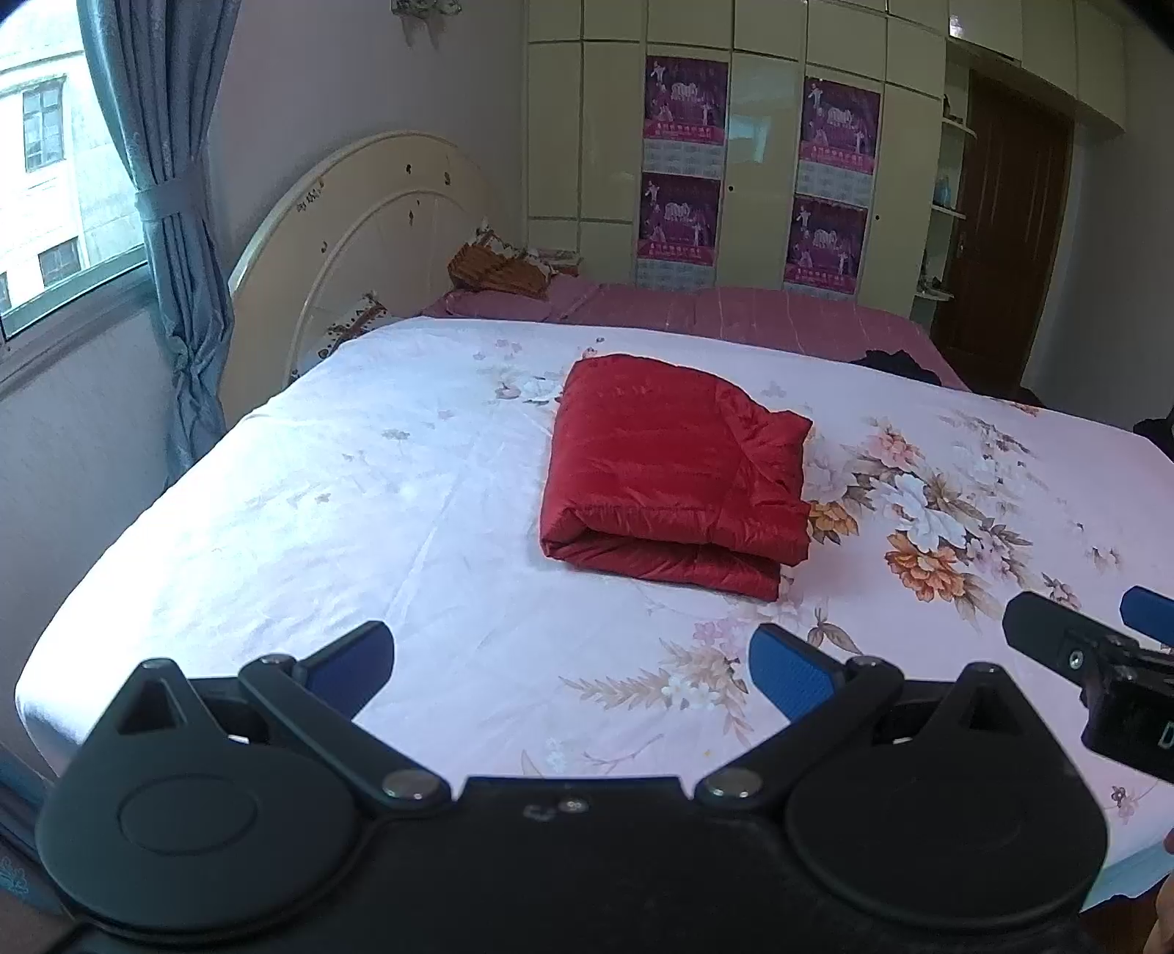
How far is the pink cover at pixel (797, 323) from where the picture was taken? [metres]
Estimated at 1.762 m.
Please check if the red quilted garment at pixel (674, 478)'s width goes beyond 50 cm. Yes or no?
No
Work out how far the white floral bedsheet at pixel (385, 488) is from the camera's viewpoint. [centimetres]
Its depth is about 52.6 cm.
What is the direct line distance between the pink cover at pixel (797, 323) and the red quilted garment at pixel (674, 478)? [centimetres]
Straight line: 161.8 cm.
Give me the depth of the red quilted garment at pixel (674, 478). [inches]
About 17.1 in from the camera.
